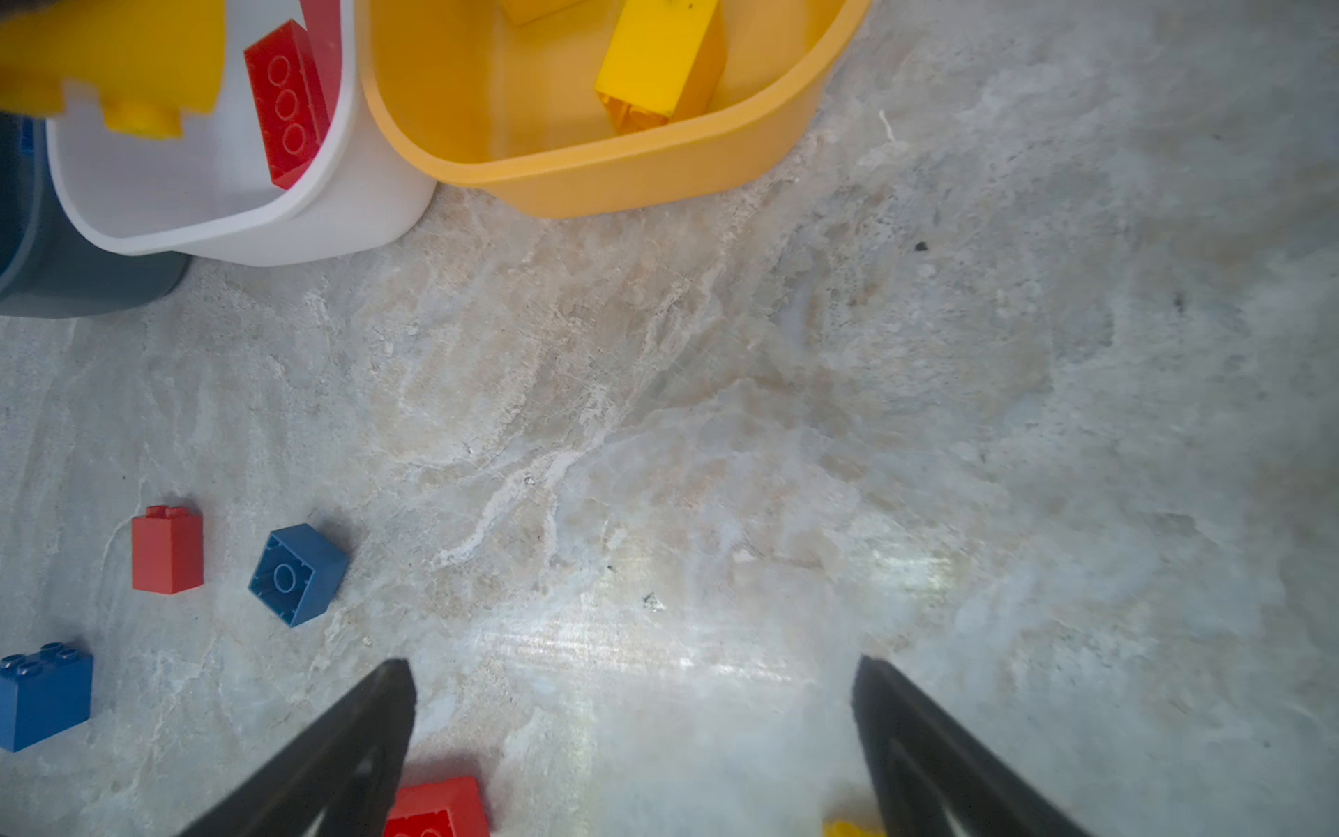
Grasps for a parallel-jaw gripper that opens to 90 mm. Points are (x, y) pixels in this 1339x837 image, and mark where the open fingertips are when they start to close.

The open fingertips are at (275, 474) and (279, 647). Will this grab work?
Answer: No

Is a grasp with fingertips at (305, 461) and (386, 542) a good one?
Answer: No

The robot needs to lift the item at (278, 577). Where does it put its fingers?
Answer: [[311, 655], [316, 478]]

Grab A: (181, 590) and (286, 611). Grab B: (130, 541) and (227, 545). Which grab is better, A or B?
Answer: B

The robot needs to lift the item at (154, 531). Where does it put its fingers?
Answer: [[166, 623], [175, 462]]

